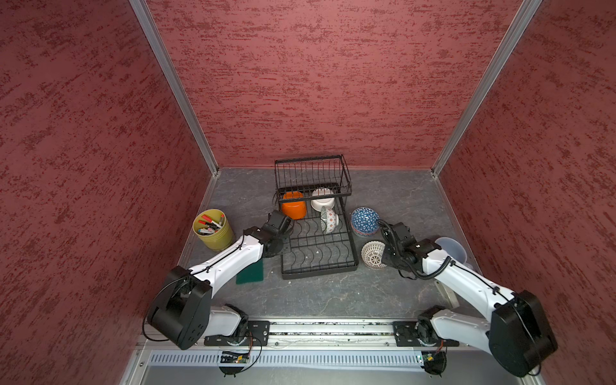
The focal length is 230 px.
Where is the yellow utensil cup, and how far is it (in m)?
(212, 225), 0.902 m
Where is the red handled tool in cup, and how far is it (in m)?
(211, 226), 0.906 m
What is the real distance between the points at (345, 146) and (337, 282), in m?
0.64
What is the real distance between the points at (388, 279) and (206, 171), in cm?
100.0
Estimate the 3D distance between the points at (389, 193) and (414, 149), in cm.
26.1
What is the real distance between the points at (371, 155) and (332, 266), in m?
0.61
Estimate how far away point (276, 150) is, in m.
1.17
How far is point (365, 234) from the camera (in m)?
0.92
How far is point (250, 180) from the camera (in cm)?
118.7
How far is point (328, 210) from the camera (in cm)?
92.9
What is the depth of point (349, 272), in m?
0.88
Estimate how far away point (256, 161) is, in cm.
124.3
